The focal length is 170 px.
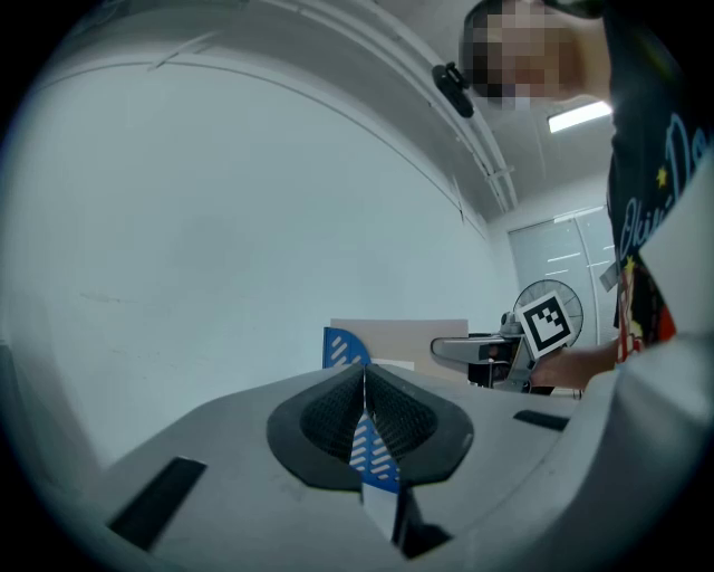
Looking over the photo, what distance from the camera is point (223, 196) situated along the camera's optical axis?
0.369 metres

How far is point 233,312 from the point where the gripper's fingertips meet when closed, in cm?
40.5

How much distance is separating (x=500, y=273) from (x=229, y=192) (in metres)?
2.900

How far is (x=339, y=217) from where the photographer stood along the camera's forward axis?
58.7 centimetres

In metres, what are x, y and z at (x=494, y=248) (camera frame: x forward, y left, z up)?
(2.078, -2.033, 0.549)

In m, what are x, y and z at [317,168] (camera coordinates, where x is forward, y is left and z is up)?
(0.556, 0.155, 0.446)

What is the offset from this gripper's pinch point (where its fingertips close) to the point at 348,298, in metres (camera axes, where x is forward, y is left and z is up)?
(0.451, 0.040, 0.008)

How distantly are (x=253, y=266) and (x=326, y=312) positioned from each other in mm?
246

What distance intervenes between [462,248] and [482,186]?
1.673m

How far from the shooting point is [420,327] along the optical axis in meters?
0.247

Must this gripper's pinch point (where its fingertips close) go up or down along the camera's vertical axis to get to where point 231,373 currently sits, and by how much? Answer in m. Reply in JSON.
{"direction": "down", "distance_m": 0.165}

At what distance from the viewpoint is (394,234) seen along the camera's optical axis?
0.749 m

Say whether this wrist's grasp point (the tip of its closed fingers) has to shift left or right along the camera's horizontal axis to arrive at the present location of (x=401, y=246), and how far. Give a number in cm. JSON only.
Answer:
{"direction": "right", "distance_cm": 19.2}

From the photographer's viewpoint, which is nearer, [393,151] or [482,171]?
[393,151]

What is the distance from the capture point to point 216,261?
1.158 feet

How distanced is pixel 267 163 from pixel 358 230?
15.87 inches

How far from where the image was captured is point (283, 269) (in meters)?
0.452

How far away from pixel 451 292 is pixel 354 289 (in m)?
0.751

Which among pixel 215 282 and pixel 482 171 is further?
pixel 482 171

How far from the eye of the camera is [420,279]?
816 mm

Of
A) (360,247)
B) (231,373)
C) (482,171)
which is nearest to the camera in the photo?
(231,373)

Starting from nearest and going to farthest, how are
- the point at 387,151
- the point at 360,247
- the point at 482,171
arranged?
the point at 360,247 < the point at 387,151 < the point at 482,171

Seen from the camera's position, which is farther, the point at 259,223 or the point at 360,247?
the point at 360,247

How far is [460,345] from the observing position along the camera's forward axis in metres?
0.196

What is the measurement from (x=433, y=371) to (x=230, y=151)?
78.2cm

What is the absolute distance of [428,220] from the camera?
0.970 metres

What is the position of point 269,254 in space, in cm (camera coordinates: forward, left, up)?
(43.4, 24.7, 8.7)
